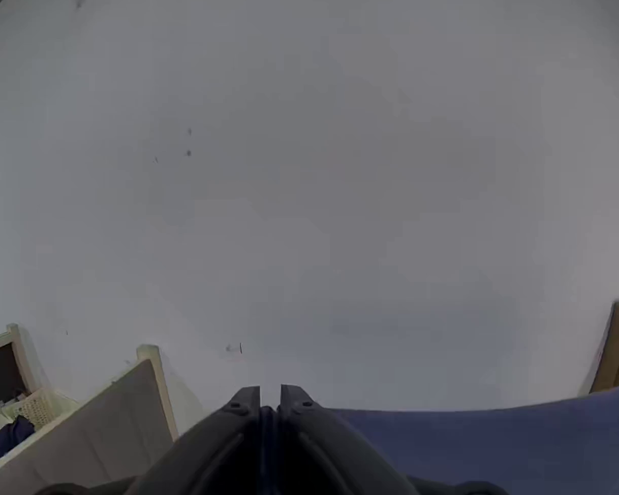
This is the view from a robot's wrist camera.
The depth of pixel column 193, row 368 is 76 centimeters.
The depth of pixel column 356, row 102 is 64 centimeters.
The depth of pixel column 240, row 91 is 66 centimeters.
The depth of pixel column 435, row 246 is 66 centimeters.
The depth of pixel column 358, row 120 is 65 centimeters.
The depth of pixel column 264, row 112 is 67 centimeters.
